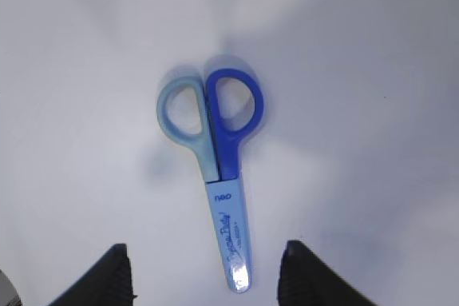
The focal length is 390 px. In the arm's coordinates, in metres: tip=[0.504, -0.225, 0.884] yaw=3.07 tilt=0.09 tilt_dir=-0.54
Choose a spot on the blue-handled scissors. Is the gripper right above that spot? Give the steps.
Blue-handled scissors: pixel (220, 165)
Spot straight below the gripper: (213, 158)
Error right in the image ≈ 0.004 m
Error up in the image ≈ -0.004 m
Image right, in the arm's axes = (cos(yaw), sin(yaw)) = (cos(3.07), sin(3.07)) = (-0.997, 0.072)
Image up, in the arm's axes = (-sin(yaw), cos(yaw)) = (-0.072, -0.997)
Move = error right · image right + error up · image up = 0.004 · (-0.997, 0.072) + (-0.004) · (-0.072, -0.997) = (-0.004, 0.004) m
Target = tip + move = (0.504, -0.225) + (-0.004, 0.004) = (0.500, -0.221) m
Distance to move = √((-0.004)² + 0.004²) = 0.006 m
Lined up (within 0.02 m)? 0.006 < 0.02, so yes
